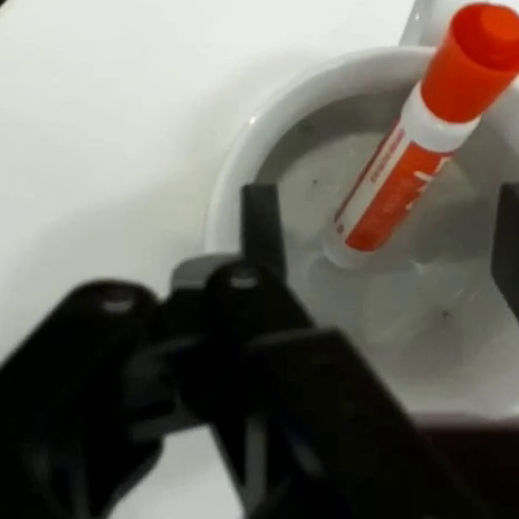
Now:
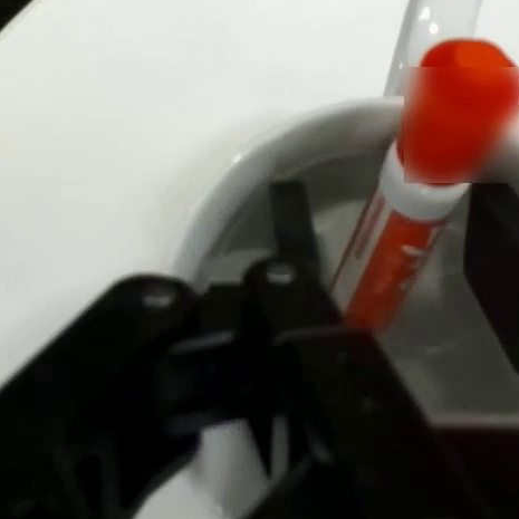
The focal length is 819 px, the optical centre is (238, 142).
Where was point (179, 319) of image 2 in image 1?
on the gripper
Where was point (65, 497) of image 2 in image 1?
on the gripper
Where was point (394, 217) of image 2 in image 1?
[411, 147]
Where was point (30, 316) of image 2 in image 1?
[68, 218]
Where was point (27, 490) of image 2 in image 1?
on the gripper
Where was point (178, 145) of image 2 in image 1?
[207, 75]
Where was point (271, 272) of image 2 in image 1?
on the gripper
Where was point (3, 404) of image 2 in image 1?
on the gripper
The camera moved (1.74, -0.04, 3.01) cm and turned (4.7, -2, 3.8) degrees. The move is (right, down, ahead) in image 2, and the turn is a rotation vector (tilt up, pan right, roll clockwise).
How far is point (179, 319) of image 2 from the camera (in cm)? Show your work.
Match in image 1: it moves with the camera, so can't triangulate
Depth by eye ≈ 11.5 cm
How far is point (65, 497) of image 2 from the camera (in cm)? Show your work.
Match in image 1: it moves with the camera, so can't triangulate
Depth by eye ≈ 8.6 cm
